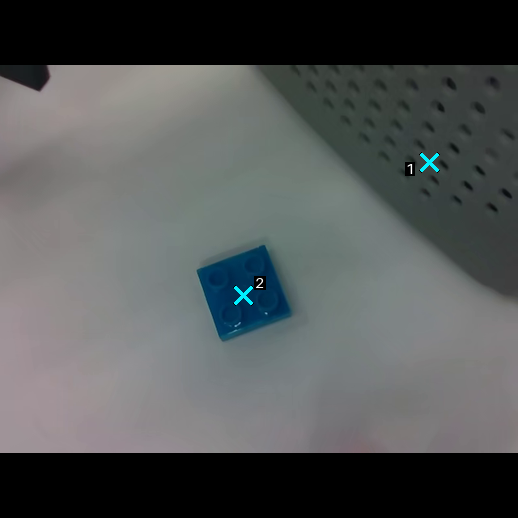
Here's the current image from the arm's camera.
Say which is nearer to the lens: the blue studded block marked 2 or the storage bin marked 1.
the storage bin
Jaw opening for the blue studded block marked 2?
32 mm
